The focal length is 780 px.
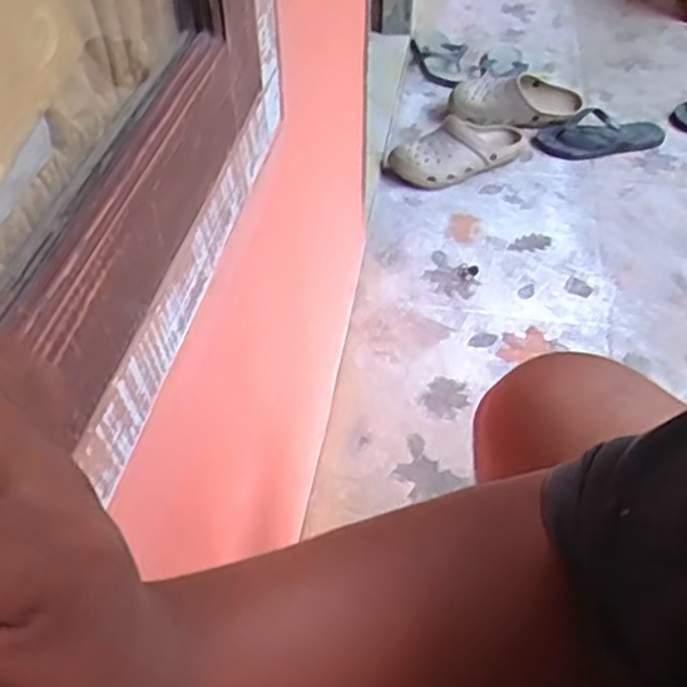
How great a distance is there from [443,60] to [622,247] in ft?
2.460

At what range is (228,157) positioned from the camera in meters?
0.488

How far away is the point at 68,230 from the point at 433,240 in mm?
1089

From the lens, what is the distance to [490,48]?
72.33 inches

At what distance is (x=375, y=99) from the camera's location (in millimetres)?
1608

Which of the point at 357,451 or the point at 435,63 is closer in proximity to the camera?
the point at 357,451

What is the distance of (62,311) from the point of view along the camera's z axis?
1.002 feet

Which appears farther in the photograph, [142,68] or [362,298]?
[362,298]

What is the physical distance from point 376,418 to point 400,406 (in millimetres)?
42

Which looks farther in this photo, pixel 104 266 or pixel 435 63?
pixel 435 63

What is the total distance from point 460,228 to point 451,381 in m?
0.359

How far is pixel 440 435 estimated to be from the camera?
1.079 m

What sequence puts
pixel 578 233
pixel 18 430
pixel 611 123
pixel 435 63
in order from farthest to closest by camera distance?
pixel 435 63 → pixel 611 123 → pixel 578 233 → pixel 18 430

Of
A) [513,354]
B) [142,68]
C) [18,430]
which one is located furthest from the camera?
[513,354]

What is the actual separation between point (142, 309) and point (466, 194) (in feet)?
3.759

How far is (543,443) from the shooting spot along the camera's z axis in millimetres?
497

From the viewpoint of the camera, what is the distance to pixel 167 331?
41.6cm

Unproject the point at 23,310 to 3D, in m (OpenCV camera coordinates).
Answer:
(-0.120, -0.012, 0.289)

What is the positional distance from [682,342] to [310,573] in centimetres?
102.5

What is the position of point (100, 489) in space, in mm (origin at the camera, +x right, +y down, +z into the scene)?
(-113, 68, 359)

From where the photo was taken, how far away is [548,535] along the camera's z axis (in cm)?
31.1

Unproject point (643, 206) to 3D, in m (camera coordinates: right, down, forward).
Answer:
(0.529, -0.242, 1.380)

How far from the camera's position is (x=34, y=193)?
0.331 m
